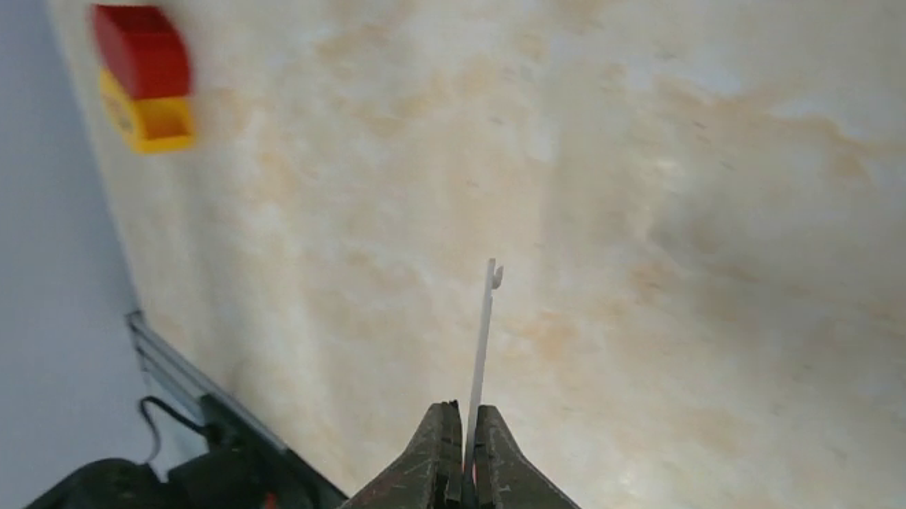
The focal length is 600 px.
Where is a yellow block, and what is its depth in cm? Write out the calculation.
Position in the image: (155, 122)
Edges: (103, 104), (194, 136)
Size in pixels = sqrt((194 - 103)^2 + (136 - 104)^2) = 96 px
Physical size: about 6.2 cm
Distance from the camera = focal length * physical size / size in pixels = 600 * 6.2 / 96 = 38.8 cm
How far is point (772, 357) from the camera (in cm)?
15.6
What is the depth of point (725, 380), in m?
0.168
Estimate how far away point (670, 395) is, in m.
0.183
